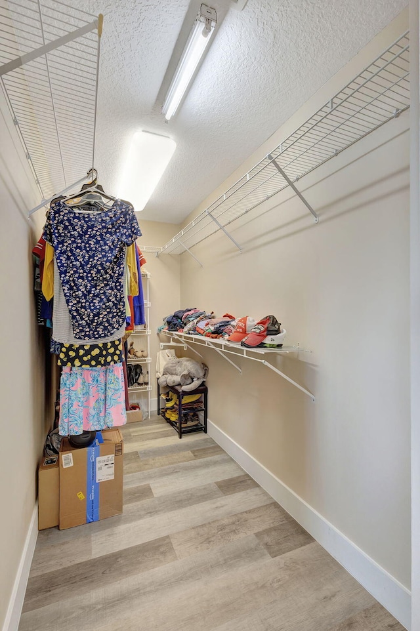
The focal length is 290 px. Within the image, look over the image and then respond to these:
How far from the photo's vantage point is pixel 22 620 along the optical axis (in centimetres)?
127

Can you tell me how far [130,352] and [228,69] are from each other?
3.05 metres

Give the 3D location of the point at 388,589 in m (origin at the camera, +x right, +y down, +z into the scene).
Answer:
(0.80, 1.22, 1.32)

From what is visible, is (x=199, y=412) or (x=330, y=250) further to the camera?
(x=199, y=412)

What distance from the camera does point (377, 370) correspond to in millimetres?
1368

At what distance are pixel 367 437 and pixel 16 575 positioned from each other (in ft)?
5.61

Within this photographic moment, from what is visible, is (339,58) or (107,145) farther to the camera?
(107,145)

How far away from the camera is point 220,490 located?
7.19 ft

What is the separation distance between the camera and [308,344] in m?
1.78

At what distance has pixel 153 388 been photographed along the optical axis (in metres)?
3.97

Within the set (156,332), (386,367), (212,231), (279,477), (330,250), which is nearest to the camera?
(386,367)

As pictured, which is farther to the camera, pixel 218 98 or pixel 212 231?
pixel 212 231

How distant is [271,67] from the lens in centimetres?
150

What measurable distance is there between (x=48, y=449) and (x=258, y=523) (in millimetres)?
1484

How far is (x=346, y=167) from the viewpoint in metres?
1.52

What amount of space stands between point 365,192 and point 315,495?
5.53 feet

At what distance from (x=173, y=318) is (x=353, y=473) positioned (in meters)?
2.45

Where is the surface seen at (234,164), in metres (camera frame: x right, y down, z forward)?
(0.21, -1.28, 2.50)

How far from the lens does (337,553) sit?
1568 millimetres

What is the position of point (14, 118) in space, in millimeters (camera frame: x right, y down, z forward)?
(-760, -765, 1143)

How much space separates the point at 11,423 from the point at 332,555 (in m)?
1.77

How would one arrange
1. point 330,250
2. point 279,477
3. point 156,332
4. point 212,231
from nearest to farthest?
1. point 330,250
2. point 279,477
3. point 212,231
4. point 156,332

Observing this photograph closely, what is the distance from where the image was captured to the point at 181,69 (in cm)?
140
